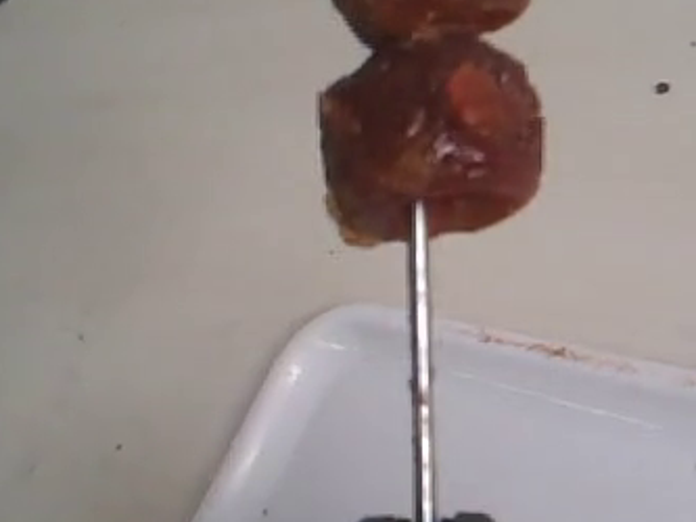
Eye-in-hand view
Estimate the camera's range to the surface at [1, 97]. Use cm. The surface at [1, 97] sits about 64.9 centimetres away.
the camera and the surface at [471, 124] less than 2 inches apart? No
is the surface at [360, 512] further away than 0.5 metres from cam No
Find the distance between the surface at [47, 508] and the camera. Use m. Depth: 0.407 metres.
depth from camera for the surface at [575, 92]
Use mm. It's 345 millimetres away.
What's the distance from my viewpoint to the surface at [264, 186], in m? It's roughly 0.430 metres from the lens.
